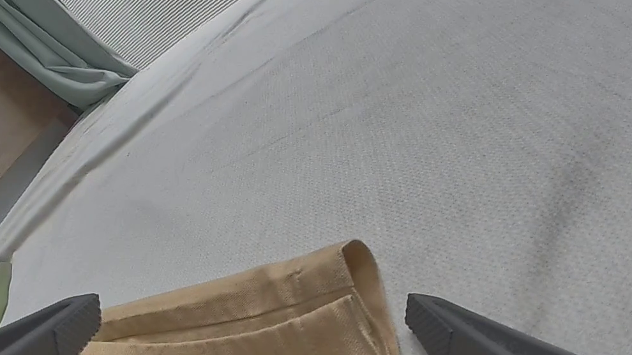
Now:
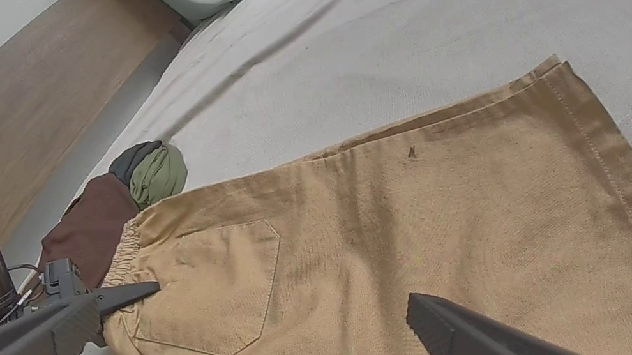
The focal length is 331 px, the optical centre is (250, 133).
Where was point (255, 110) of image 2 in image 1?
[66, 235]
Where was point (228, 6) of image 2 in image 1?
[112, 91]
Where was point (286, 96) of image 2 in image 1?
[91, 221]
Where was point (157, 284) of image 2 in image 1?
out of view
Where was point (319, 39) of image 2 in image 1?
[144, 142]
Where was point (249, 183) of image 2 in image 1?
out of view
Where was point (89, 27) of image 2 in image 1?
out of view
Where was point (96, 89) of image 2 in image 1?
out of view
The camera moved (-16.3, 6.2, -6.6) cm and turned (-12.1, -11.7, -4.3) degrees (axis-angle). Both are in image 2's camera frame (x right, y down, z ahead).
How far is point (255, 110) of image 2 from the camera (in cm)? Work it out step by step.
Match in image 1: (66, 235)
Lens distortion: too large to triangulate
Estimated depth ≈ 50.2 cm
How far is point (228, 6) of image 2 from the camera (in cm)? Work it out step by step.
Match in image 1: (112, 91)
Lens distortion: too large to triangulate
Estimated depth ≈ 126.9 cm
